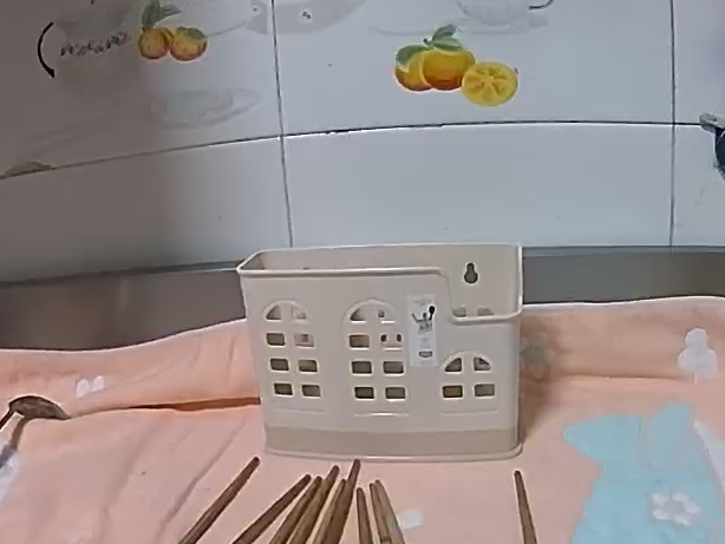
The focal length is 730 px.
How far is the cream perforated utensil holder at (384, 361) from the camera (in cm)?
51.5
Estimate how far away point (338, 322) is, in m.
0.486
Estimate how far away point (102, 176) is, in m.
0.598
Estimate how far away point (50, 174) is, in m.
0.597
